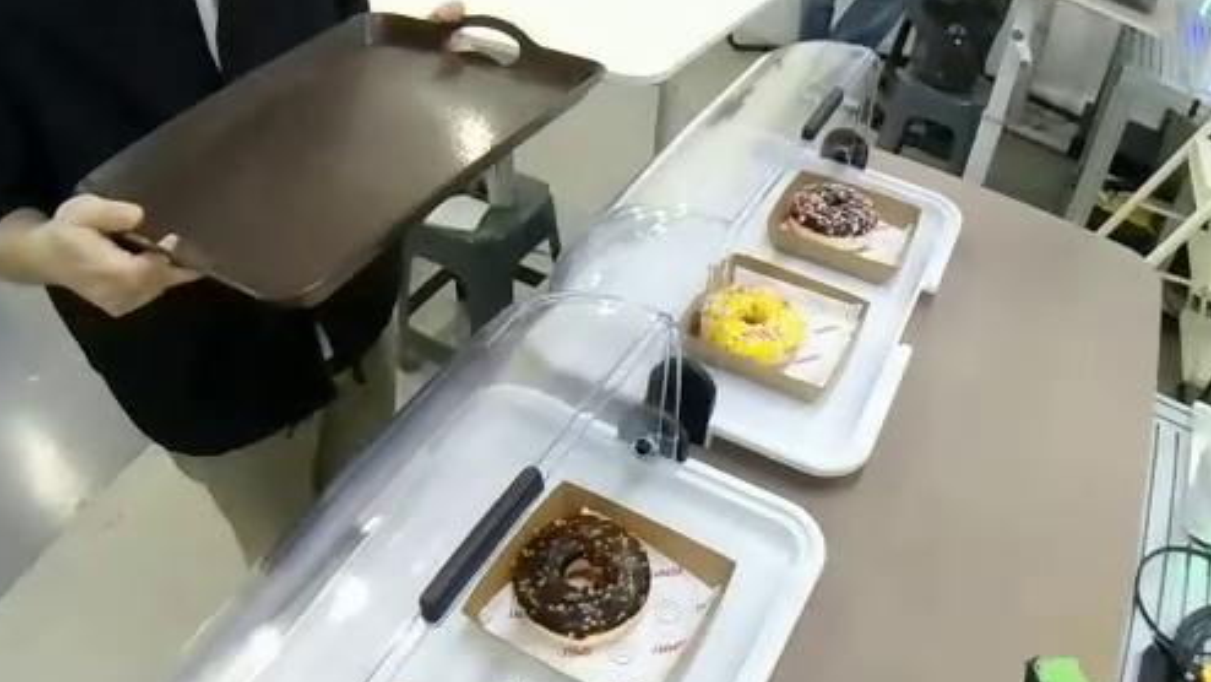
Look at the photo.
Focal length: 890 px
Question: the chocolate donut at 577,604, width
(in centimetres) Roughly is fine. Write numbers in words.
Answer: Nine centimetres

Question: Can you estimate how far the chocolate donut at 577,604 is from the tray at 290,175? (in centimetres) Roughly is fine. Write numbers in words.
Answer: Thirty-eight centimetres

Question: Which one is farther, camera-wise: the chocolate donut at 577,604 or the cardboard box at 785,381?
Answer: The cardboard box

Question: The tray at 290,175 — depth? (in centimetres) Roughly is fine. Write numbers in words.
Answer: Sixty centimetres

